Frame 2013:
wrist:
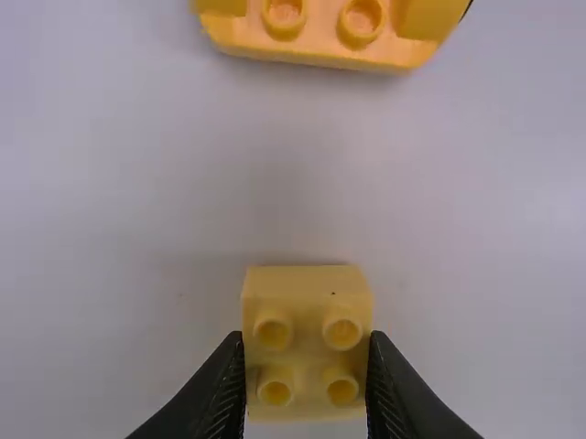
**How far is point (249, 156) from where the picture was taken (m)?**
The range from the camera to point (249, 156) is 0.099m.

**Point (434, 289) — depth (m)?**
The picture puts point (434, 289) at a depth of 0.110m.

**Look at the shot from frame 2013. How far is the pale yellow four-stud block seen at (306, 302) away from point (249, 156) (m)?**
Straight-line distance, the pale yellow four-stud block seen at (306, 302) to point (249, 156): 0.043m.

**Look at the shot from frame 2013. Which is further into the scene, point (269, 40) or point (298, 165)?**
Of point (269, 40) and point (298, 165), the one with the larger depth is point (298, 165).

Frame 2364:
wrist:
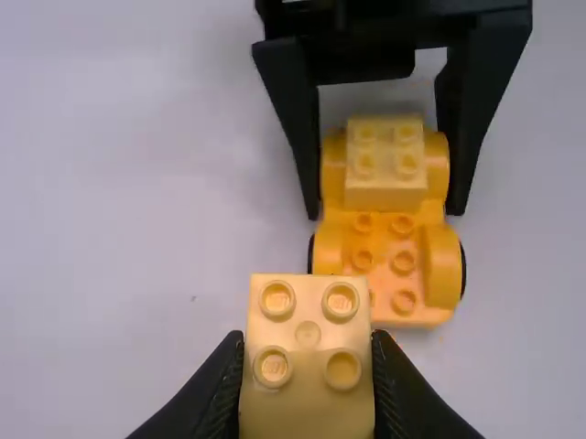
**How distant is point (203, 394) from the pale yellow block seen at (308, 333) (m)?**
The distance separating the pale yellow block seen at (308, 333) and point (203, 394) is roughly 0.032m.

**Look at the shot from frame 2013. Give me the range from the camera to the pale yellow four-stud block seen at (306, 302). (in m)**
Judging by eye, the pale yellow four-stud block seen at (306, 302) is 0.083m from the camera.

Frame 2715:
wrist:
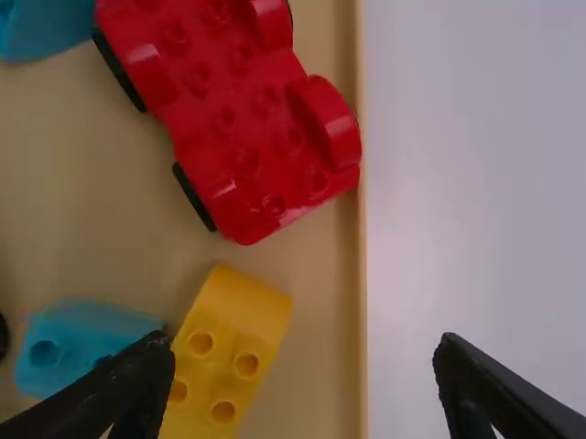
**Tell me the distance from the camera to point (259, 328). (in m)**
Point (259, 328) is at a depth of 0.119m.

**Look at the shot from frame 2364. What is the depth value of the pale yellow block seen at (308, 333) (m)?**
From the lens, the pale yellow block seen at (308, 333) is about 0.088m away.

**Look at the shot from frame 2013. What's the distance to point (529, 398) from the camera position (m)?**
The picture puts point (529, 398) at a depth of 0.119m.

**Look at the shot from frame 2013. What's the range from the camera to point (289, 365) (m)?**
Point (289, 365) sits 0.086m from the camera.

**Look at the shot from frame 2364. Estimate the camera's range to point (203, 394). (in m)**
Point (203, 394) appears at a camera distance of 0.062m.

